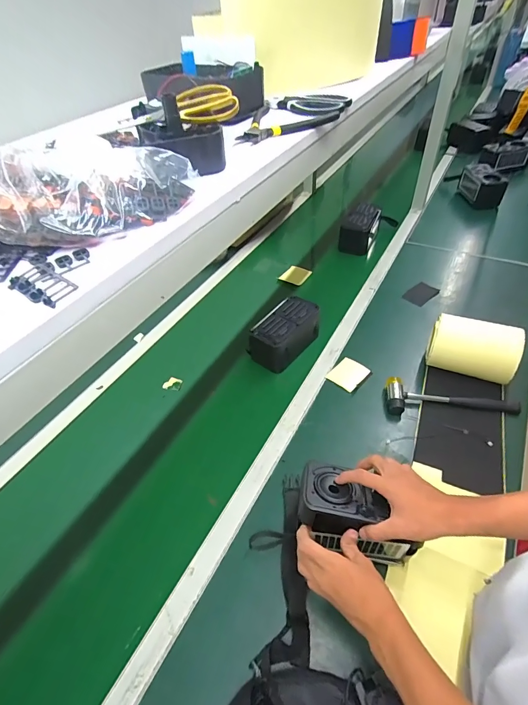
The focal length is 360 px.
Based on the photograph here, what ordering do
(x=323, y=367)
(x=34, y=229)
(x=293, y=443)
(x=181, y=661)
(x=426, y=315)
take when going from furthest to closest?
1. (x=426, y=315)
2. (x=323, y=367)
3. (x=293, y=443)
4. (x=181, y=661)
5. (x=34, y=229)

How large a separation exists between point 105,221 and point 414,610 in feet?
2.07

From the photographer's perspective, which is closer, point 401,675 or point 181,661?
point 401,675

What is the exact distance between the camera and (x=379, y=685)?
1.409 ft

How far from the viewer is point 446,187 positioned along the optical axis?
1.35 metres

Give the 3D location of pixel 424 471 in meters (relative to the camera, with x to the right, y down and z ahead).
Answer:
(0.290, 0.214, 0.651)

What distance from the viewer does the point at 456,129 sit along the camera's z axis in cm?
154.5

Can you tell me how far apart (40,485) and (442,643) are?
0.73 meters

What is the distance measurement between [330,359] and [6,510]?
0.72 meters

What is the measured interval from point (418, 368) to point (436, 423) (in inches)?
5.57

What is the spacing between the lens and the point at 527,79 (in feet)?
5.03

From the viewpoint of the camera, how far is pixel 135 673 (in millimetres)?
487

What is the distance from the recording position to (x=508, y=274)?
3.370ft

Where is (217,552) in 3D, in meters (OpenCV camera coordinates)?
(-0.076, 0.324, 0.586)

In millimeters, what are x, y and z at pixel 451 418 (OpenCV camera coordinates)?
(373, 132, 717)

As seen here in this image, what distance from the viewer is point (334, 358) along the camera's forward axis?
856mm

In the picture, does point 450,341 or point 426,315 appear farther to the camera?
point 426,315

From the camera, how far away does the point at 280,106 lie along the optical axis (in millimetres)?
539

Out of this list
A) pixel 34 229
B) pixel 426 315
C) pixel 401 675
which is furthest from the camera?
pixel 426 315

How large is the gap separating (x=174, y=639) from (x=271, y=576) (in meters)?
0.16

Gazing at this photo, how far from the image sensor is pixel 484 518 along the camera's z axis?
423mm

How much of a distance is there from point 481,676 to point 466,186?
145.4 centimetres

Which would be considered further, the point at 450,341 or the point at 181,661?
the point at 450,341
